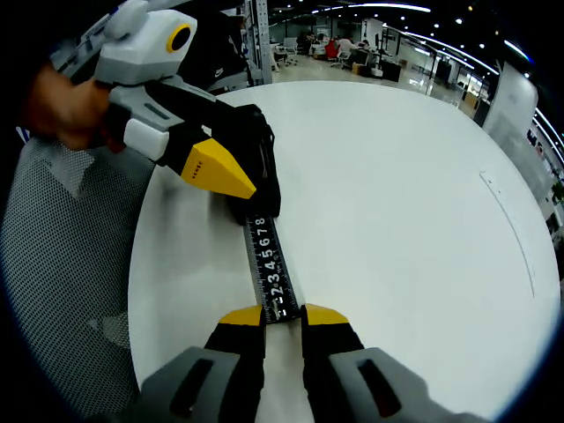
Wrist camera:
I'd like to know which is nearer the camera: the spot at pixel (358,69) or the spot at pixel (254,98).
the spot at pixel (254,98)
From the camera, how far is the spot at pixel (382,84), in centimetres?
about 265.2 centimeters
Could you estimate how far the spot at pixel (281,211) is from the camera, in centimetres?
about 17.2 centimeters
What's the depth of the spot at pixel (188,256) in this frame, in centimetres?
about 15.0 centimeters
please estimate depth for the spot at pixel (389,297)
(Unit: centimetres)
about 12.1 centimeters
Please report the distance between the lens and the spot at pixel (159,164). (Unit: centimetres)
about 10.1 centimeters
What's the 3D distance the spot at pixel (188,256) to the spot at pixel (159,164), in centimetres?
about 8.6 centimeters
